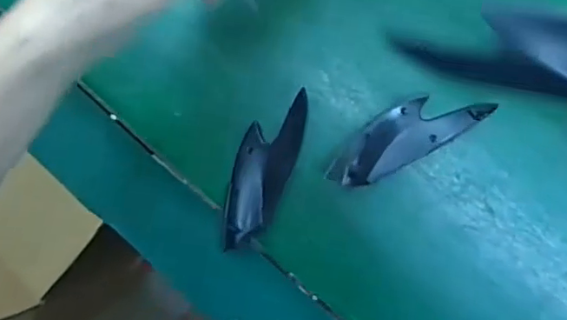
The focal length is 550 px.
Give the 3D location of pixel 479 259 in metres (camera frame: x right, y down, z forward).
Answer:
(0.117, 0.059, 0.328)

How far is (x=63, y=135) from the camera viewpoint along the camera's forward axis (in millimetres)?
337

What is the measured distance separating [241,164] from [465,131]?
0.436 ft

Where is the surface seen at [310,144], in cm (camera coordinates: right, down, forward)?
(1.7, -1.0, 33.3)

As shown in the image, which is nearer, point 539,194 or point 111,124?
point 539,194

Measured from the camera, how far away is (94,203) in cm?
34.8

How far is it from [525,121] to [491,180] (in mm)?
39

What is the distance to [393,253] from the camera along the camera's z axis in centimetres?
34.5

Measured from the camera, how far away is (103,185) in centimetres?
34.9

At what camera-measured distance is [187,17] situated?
0.345 metres

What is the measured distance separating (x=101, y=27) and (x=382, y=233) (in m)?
0.210

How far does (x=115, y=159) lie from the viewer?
35.0cm

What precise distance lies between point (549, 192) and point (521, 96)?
58mm

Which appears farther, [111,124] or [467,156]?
[111,124]

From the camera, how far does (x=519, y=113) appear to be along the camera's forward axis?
0.309 meters

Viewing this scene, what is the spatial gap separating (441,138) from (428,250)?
0.072 meters

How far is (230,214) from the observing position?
335mm

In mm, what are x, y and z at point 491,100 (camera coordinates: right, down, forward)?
(120, -34, 309)

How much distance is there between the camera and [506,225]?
317 millimetres

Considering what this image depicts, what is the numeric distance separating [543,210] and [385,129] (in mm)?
104
